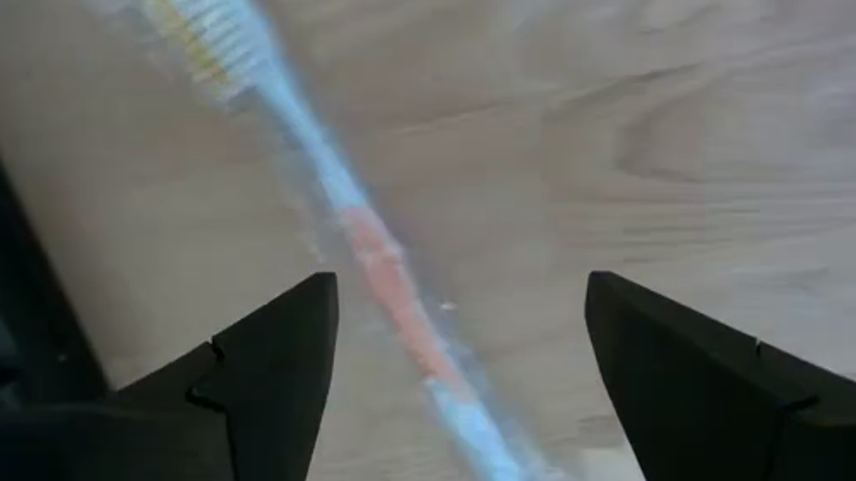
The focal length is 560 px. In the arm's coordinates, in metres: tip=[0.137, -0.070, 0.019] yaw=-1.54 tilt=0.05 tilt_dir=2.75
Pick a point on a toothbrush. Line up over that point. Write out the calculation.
Toothbrush: at (196, 2)
Going straight down, the gripper lands at: (451, 216)
Offset right in the image ≈ -0.058 m
Offset up in the image ≈ 0.053 m
Image right, in the arm's axes = (cos(yaw), sin(yaw)) = (cos(-1.54), sin(-1.54)) = (0.031, -1.000)
Image up, in the arm's axes = (-sin(yaw), cos(yaw)) = (1.000, 0.031)
Move = offset right × image right + offset up × image up = -0.058 × (0.031, -1.000) + 0.053 × (1.000, 0.031) = (0.051, 0.060) m
Goal = tip + move = (0.137, -0.070) + (0.051, 0.060) = (0.188, -0.010) m
Length of the move = √(0.051² + 0.060²) = 0.079 m
Already lined up (within 0.02 m)? 0.079 ≥ 0.02, so no
